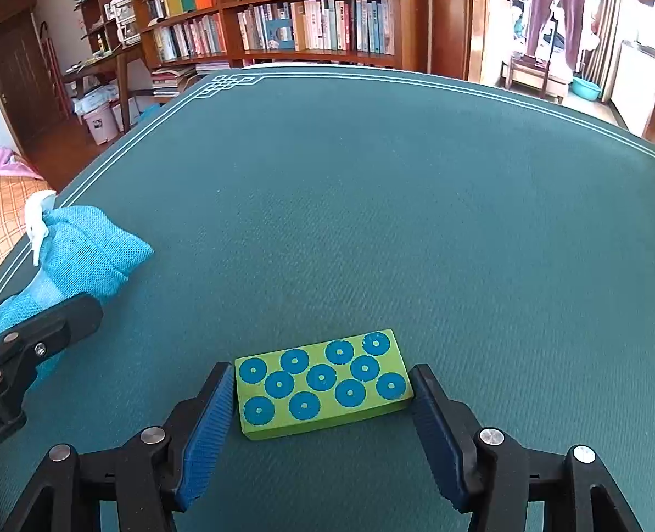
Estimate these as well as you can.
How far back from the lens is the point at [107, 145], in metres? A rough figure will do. 2.20
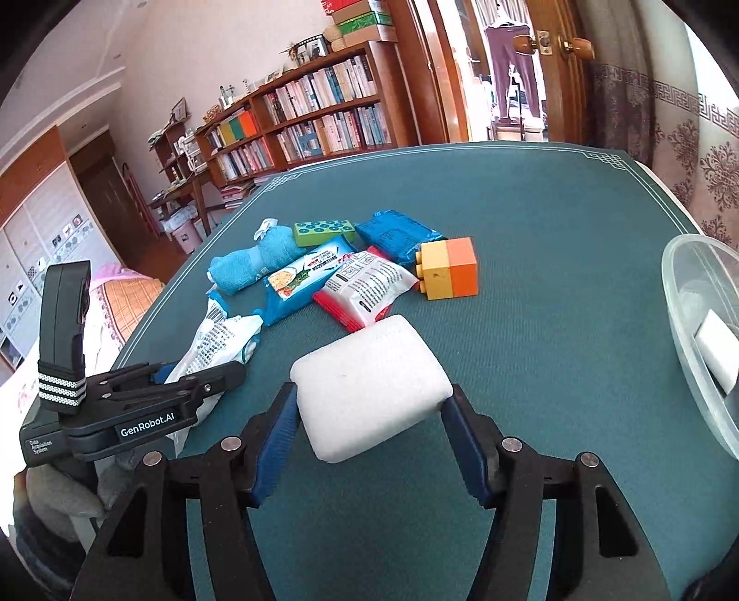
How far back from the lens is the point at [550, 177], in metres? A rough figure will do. 0.29
